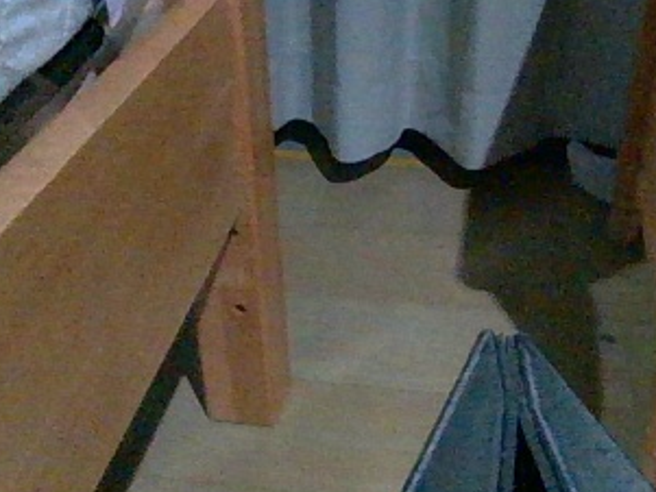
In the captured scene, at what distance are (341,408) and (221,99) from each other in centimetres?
34.8

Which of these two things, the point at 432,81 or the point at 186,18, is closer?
the point at 186,18

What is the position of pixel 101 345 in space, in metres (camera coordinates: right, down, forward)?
(-0.099, 0.043, 0.401)

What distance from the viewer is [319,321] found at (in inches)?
34.33

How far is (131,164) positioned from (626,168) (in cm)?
60.4

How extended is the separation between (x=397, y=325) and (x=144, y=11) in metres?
0.471

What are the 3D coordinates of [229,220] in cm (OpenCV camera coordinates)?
(-6.1, -1.7, 56.0)

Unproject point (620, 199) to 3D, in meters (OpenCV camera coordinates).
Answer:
(0.317, -0.051, 0.918)

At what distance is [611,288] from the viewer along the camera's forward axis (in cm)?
91.4

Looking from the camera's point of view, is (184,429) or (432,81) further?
(432,81)

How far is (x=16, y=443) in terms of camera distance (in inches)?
13.35

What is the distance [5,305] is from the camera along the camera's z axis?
0.321 m

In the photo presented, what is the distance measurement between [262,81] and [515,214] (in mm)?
527

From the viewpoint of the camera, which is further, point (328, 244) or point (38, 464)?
point (328, 244)

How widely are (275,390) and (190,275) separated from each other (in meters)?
0.258

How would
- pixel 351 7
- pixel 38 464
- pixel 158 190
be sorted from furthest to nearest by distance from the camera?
pixel 351 7
pixel 158 190
pixel 38 464

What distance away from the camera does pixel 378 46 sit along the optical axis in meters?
0.981

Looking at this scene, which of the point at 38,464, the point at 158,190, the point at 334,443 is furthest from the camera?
the point at 334,443

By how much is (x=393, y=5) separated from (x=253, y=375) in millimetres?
472

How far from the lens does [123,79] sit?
0.417 m

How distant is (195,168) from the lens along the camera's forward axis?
495mm

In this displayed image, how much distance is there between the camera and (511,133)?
102.6cm

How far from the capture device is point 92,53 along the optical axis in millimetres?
429
